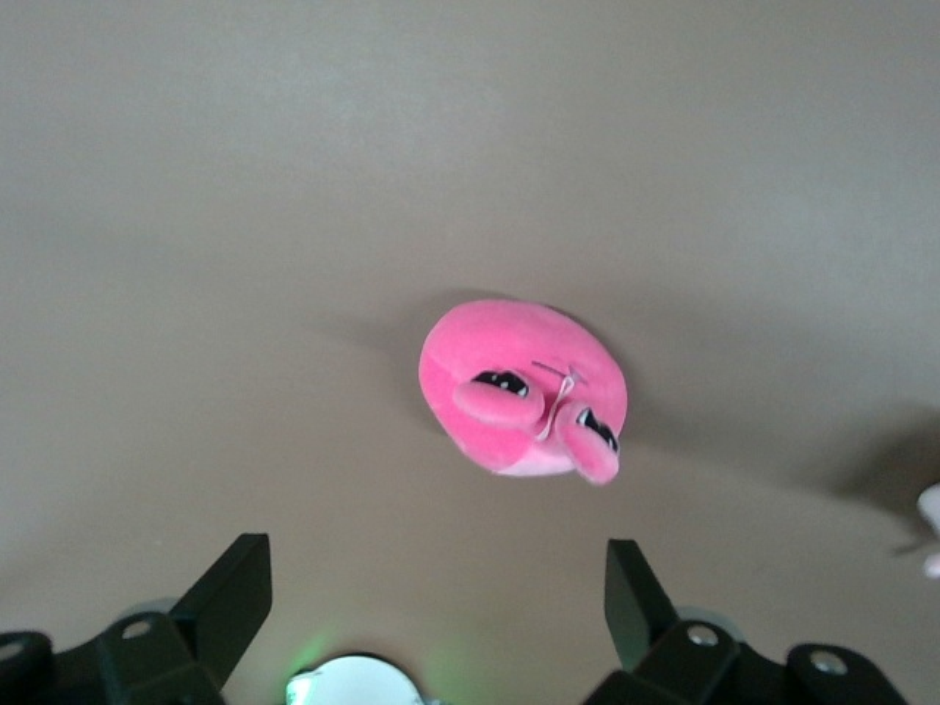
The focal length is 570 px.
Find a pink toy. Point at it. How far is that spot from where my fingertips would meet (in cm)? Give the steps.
Where the fingertips would meet: pixel (438, 574), depth ≈ 16.4 cm
Pink toy: pixel (523, 388), depth ≈ 39.0 cm
Ahead = object depth - fingertip depth = 39.0 - 16.4 = 22.6 cm
Right of the fingertips ≈ 4.4 cm
Down from the fingertips ≈ -4.2 cm
Distance = √(ahead² + right² + down²) = √(22.6² + 4.4² + (-4.2)²) = 23.4 cm
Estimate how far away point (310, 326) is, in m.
0.557
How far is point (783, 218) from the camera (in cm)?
48.9
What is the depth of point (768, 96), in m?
0.464
